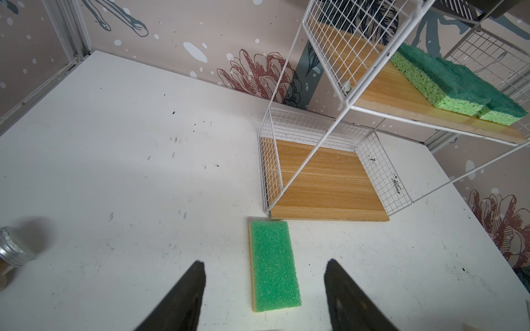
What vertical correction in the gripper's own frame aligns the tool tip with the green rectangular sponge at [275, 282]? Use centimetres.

Down: 18 cm

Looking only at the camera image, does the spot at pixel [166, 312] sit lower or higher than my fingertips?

Lower

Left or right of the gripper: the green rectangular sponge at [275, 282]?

Right

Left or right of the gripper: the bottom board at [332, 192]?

Right

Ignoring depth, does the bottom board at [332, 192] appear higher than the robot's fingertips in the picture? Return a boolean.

True

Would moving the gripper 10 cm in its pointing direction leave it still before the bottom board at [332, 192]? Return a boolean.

True

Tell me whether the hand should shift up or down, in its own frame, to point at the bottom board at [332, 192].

Down

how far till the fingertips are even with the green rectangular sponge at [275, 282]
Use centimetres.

Roughly 11 cm

